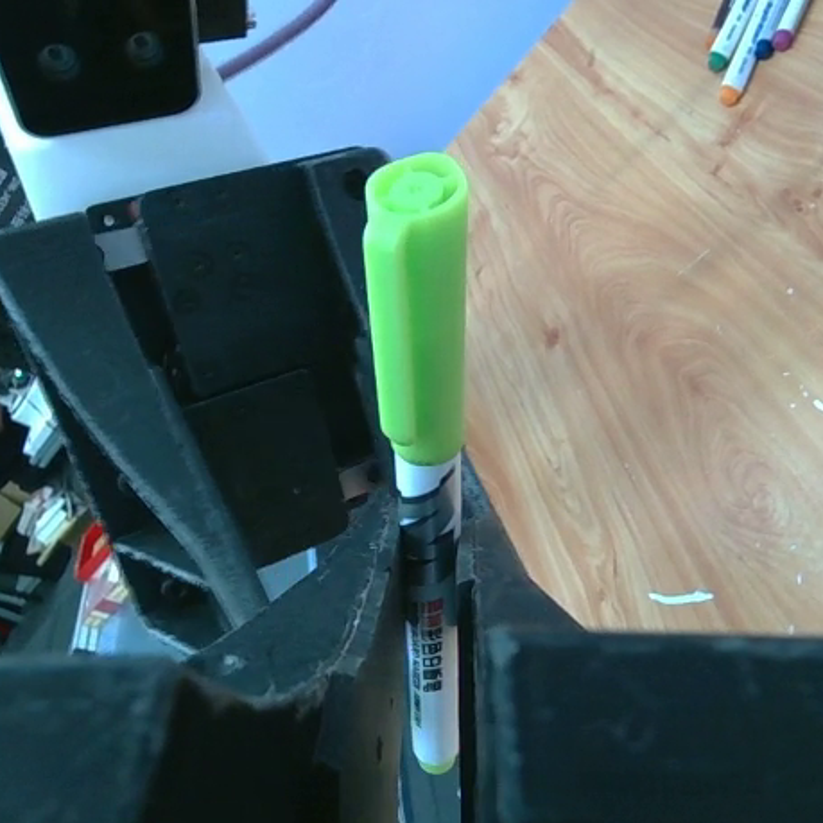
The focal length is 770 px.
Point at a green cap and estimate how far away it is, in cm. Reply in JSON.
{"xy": [420, 189], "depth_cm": 8.7}
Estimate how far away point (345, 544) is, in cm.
11.8
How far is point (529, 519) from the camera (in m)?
0.45
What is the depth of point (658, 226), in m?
0.47
